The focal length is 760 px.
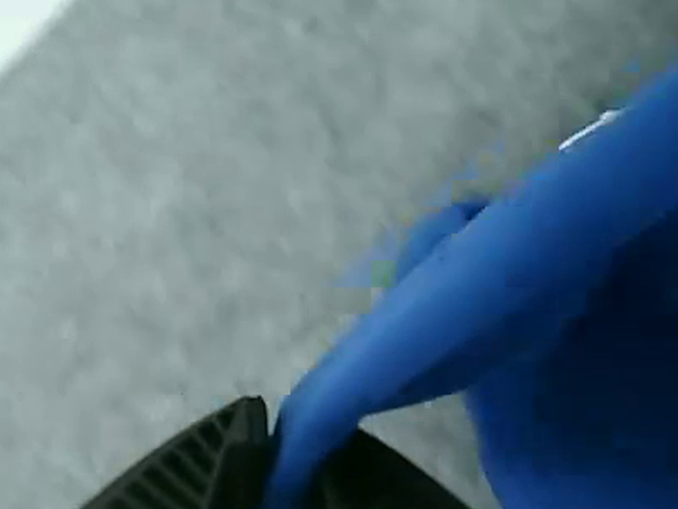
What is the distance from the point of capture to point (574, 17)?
0.220 m

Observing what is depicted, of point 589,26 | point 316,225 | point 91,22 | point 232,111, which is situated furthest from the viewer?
point 91,22

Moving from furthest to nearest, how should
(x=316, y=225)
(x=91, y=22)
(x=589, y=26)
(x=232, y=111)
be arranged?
(x=91, y=22) → (x=232, y=111) → (x=316, y=225) → (x=589, y=26)

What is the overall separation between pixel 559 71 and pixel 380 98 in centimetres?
5.4

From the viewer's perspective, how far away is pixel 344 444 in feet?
0.395

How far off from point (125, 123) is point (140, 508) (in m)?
0.216

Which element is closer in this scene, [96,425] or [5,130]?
[96,425]

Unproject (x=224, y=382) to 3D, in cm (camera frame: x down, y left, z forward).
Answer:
(4.1, 3.7, 23.9)

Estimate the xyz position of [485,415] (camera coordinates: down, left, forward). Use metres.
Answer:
(0.040, -0.036, 0.186)

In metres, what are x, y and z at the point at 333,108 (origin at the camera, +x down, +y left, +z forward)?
(-0.047, 0.002, 0.248)

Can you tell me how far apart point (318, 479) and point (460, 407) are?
95 mm

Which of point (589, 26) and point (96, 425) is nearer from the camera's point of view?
point (589, 26)

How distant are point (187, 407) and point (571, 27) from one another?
0.533 ft

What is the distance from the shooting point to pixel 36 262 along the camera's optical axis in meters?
0.291

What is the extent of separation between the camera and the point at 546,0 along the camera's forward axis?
0.225 m

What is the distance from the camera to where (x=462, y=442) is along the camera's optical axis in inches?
7.91

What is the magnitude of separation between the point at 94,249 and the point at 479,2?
0.158m

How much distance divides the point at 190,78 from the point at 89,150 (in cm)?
5.1

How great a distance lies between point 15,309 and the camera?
0.947 ft

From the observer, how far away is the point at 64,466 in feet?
0.847

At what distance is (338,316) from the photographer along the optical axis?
0.745 feet

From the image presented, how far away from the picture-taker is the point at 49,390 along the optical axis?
270 mm
